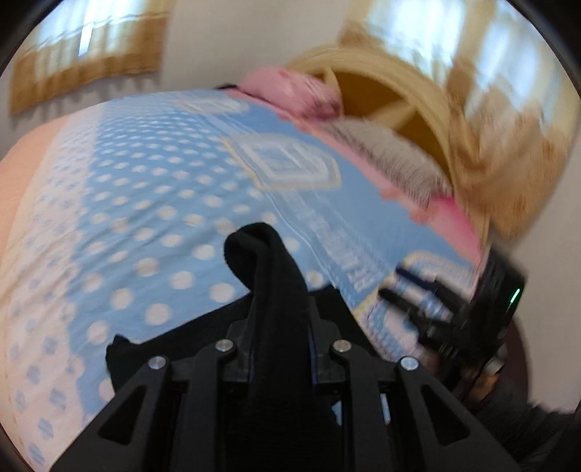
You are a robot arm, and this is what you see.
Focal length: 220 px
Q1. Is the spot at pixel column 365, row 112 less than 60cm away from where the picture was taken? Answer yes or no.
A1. no

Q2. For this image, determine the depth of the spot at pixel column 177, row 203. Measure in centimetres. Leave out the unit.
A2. 36.5

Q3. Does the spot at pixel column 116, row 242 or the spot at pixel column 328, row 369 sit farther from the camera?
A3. spot at pixel column 116, row 242

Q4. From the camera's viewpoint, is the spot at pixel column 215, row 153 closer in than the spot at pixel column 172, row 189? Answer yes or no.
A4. no

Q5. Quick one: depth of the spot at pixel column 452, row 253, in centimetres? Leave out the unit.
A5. 44.0

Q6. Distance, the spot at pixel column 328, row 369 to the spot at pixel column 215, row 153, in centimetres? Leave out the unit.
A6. 56.3

